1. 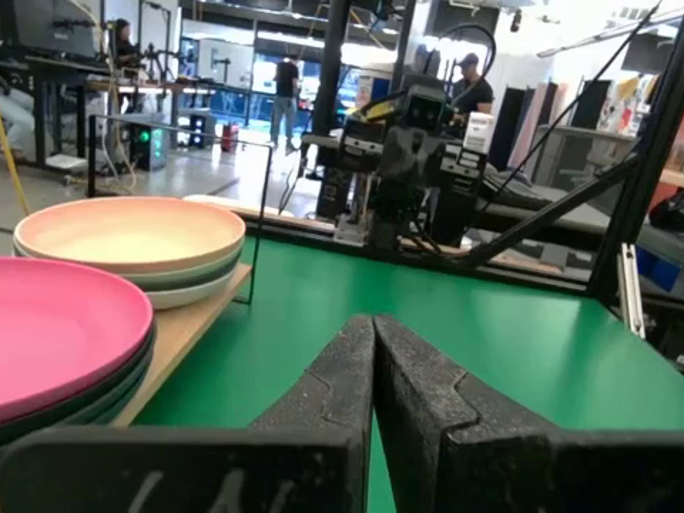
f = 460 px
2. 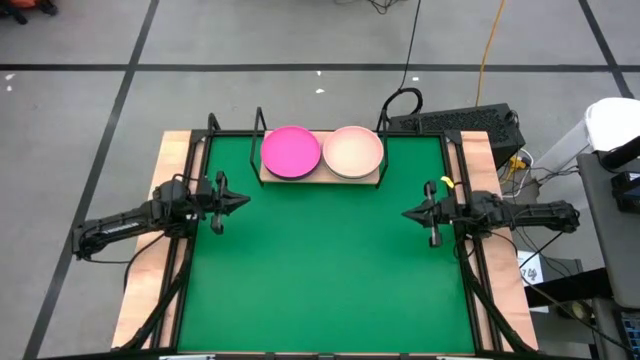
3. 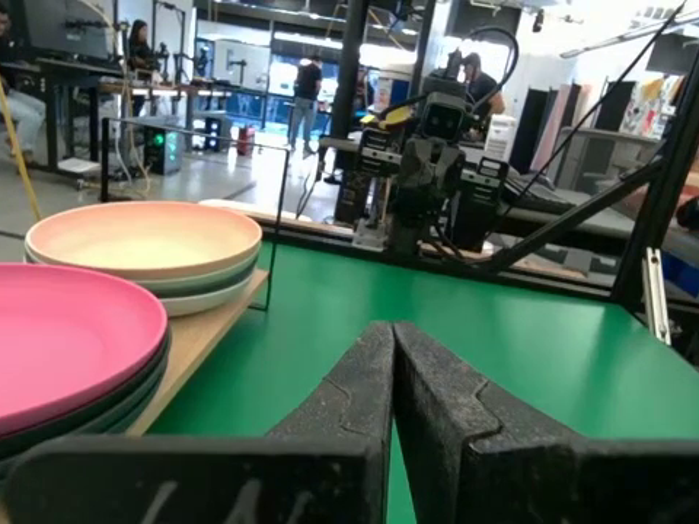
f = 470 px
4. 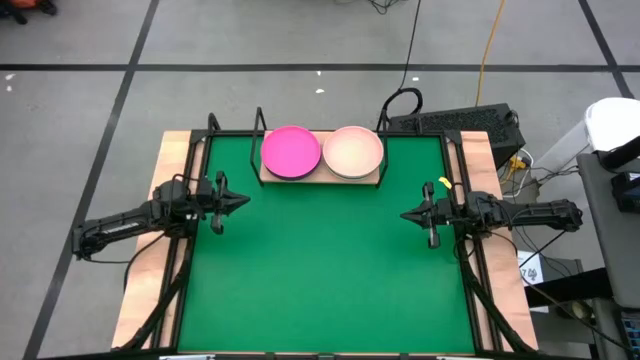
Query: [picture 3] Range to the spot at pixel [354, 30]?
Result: roughly 1102 mm
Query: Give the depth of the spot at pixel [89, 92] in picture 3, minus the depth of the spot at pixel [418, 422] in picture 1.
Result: 3998 mm
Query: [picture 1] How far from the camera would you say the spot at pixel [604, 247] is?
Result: roughly 750 mm
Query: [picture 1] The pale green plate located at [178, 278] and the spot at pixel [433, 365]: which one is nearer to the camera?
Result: the spot at pixel [433, 365]
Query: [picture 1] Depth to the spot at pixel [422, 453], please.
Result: roughly 64 mm
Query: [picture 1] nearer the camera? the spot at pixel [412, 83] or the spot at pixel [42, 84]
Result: the spot at pixel [412, 83]
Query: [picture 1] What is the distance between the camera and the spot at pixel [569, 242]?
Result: roughly 1001 mm
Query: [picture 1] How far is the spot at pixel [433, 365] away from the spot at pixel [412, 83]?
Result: roughly 624 mm
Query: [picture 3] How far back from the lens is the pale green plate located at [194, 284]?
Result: roughly 352 mm
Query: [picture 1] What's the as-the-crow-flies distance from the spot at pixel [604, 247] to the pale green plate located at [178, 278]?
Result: roughly 679 mm
